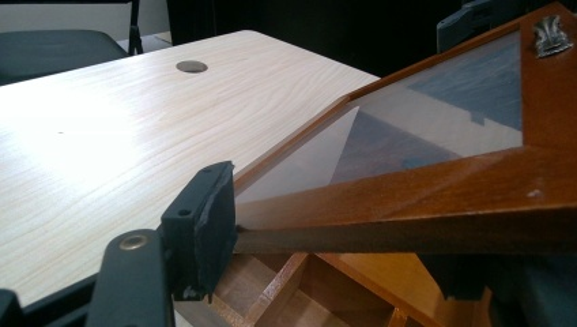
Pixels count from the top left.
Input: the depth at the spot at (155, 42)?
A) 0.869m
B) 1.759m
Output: B)
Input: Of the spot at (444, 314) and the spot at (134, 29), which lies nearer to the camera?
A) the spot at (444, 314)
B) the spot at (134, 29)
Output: A)
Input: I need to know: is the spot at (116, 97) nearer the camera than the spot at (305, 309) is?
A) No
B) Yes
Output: A)
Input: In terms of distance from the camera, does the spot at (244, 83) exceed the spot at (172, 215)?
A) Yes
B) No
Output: A)
